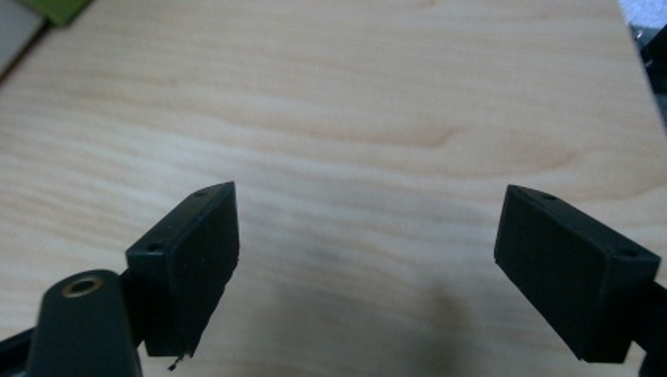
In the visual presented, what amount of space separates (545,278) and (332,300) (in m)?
0.069

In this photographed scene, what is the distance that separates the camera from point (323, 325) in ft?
0.392

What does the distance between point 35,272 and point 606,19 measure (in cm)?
31.3

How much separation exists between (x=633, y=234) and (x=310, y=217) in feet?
0.436

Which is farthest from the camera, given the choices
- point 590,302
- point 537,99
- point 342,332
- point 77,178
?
point 537,99

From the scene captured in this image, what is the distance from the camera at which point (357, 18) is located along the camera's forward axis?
0.197m

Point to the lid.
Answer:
[54, 7]

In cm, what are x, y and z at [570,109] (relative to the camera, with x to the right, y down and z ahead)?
(11.9, -4.0, 16.9)

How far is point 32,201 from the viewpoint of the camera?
137mm

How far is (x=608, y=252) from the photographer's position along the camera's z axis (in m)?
0.064

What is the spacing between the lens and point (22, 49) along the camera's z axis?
18.0 centimetres

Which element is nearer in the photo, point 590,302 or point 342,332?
point 590,302

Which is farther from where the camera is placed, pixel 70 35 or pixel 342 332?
pixel 70 35

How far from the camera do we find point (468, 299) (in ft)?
0.410

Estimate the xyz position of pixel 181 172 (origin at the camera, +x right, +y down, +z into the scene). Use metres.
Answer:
(-0.064, -0.007, 0.146)

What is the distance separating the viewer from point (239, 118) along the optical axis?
0.524 ft

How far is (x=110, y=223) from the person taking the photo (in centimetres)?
13.4

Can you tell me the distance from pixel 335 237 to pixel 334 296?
2.2cm
